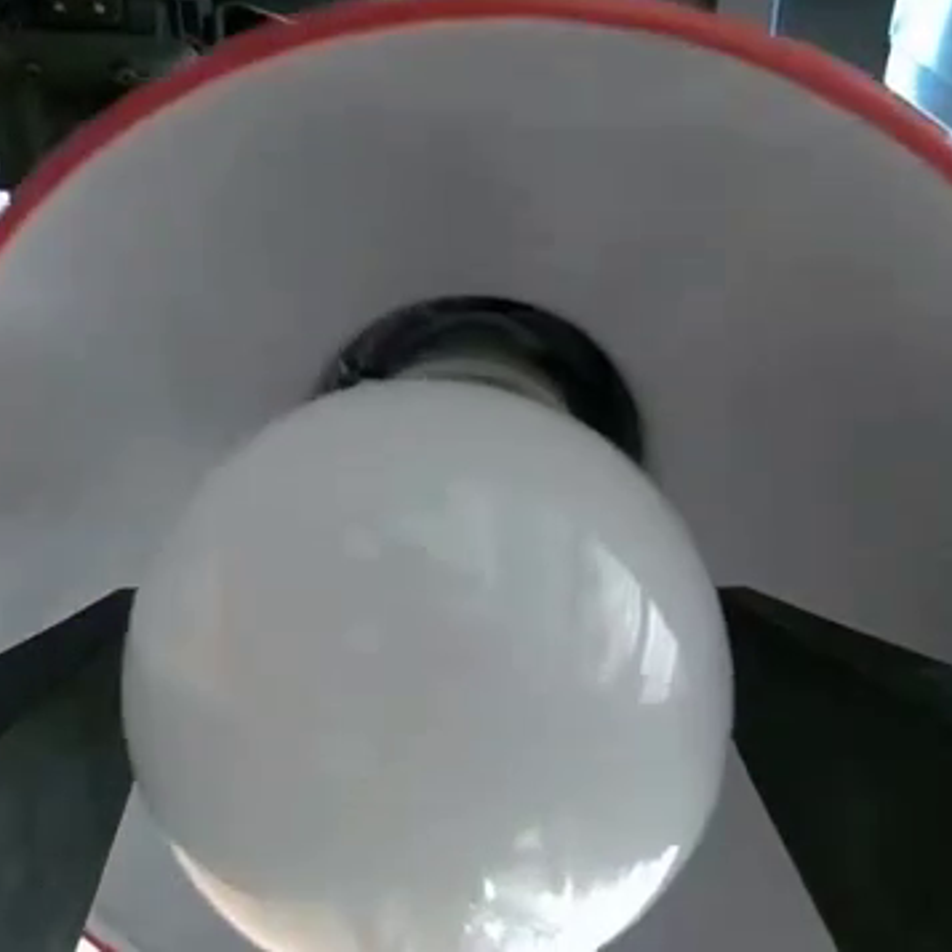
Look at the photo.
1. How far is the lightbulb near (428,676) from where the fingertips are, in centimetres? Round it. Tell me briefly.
Right now, the lightbulb near (428,676) is 4 centimetres from the gripper tips.
